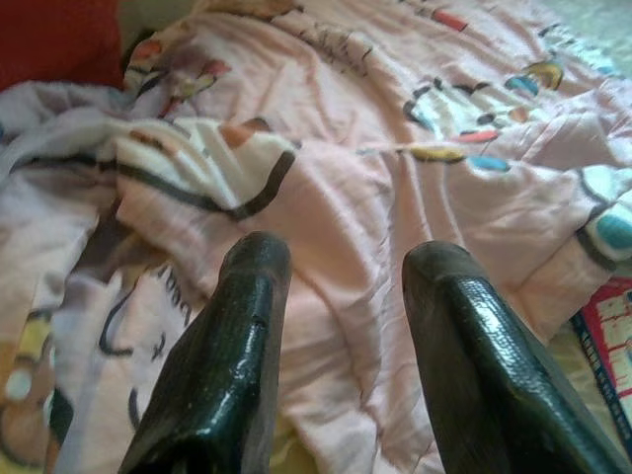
Operator: does the spot at (176, 168) sit closer to the lens than the spot at (38, 290) does
Robot: no
Operator: does the spot at (421, 230) sit closer to the lens than the spot at (503, 14) does
Robot: yes
Operator: does the spot at (591, 217) sit closer to the lens than the spot at (256, 349) does
Robot: no
Operator: Tell me how far into the scene the spot at (558, 80) sits, measured from the camera. Report lengths in cm. No need to be exact.
Robot: around 60 cm
